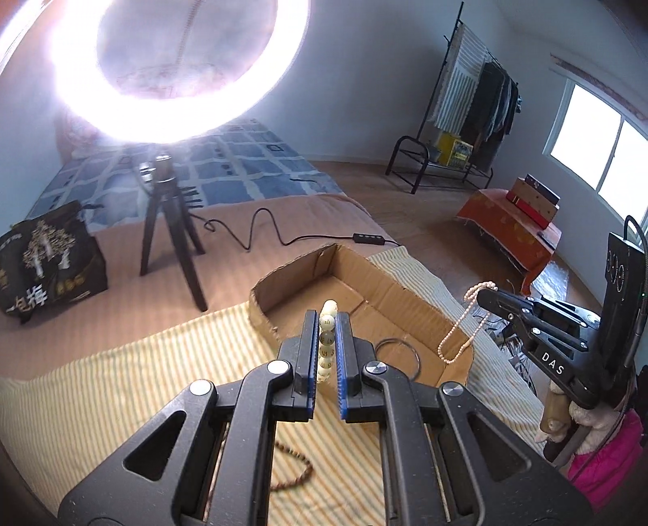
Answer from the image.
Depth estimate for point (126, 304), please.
~27.1 cm.
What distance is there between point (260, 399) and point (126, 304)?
~33.9 cm.
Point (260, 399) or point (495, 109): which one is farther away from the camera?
Point (495, 109).
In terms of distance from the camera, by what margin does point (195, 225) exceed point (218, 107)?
~22.6 cm.
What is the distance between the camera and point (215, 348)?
~26.7 cm.
